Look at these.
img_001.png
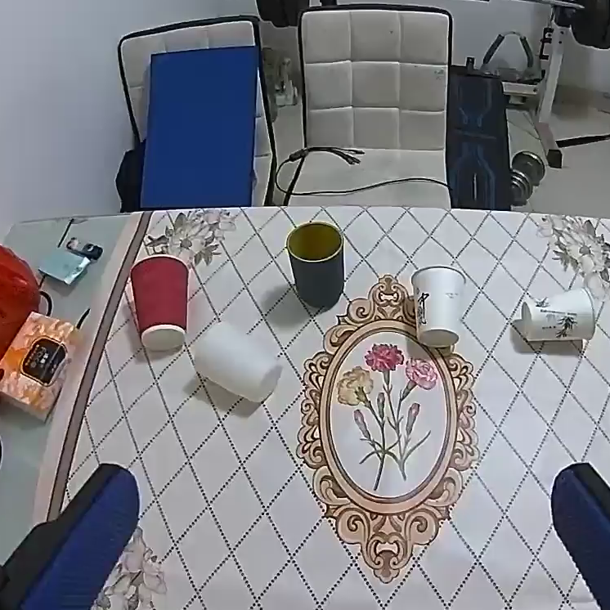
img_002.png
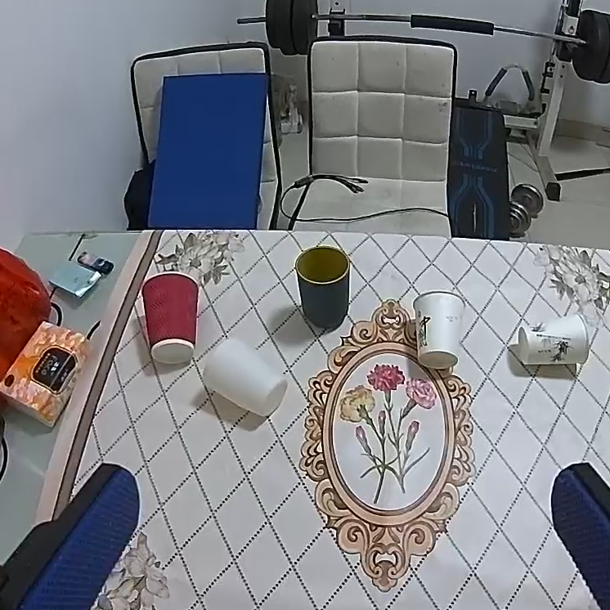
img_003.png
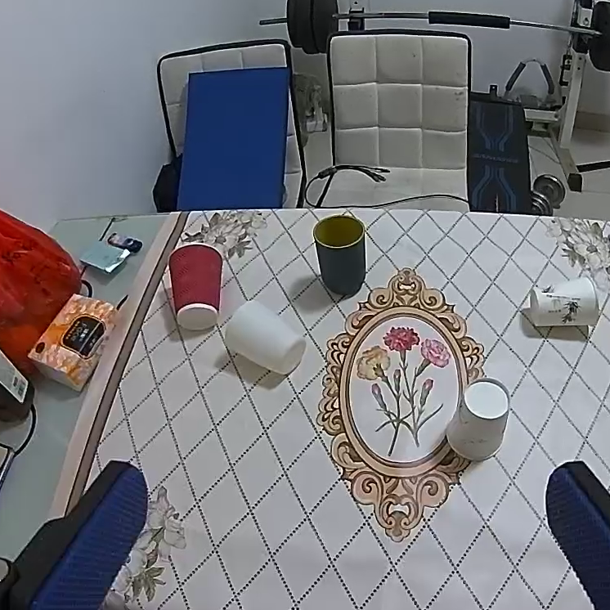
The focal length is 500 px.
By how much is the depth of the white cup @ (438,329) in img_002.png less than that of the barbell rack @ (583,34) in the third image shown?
107.4 cm
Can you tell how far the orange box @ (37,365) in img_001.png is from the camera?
58.8 cm
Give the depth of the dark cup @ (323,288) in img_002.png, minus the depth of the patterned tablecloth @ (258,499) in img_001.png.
10.9 cm
